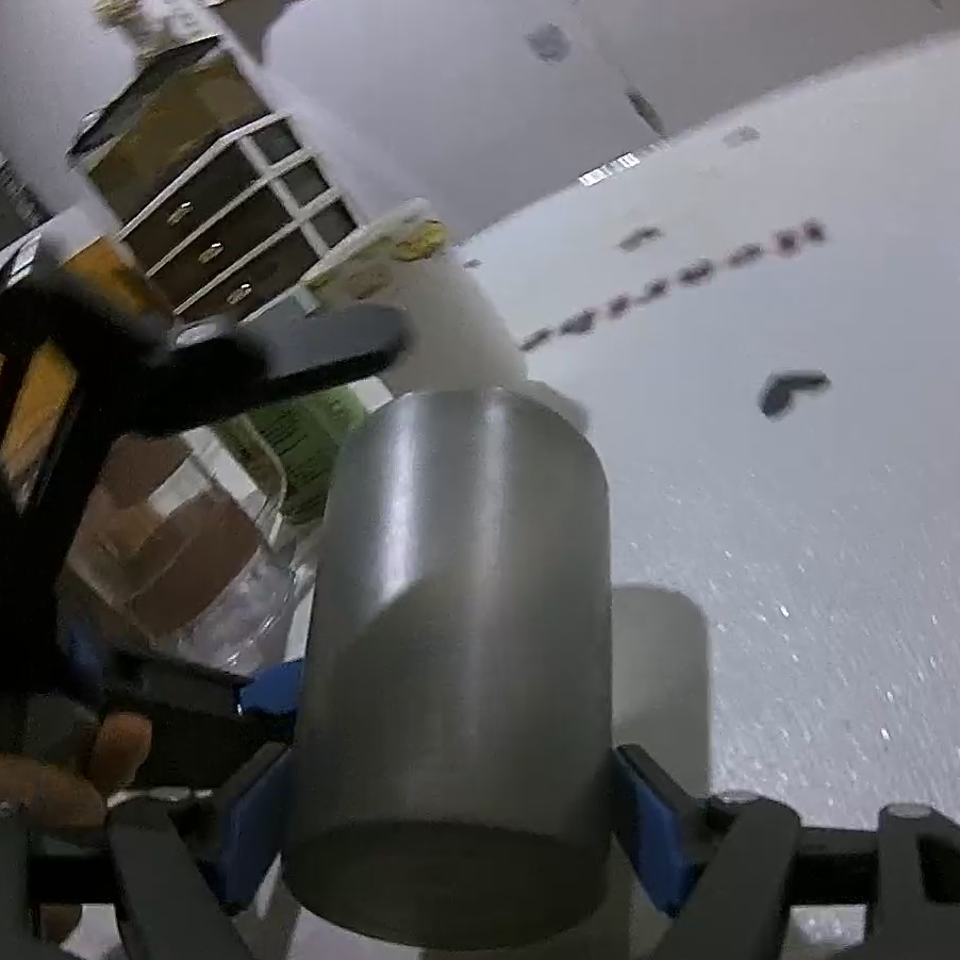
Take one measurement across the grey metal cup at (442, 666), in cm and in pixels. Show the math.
Actual size ≈ 4.8 cm
Endpoints: (307, 651), (610, 686)
Size in pixels = √((610 - 307)² + (686 - 651)²) = 305 px
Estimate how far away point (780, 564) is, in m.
0.19
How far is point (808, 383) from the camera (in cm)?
23.7
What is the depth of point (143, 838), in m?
0.08
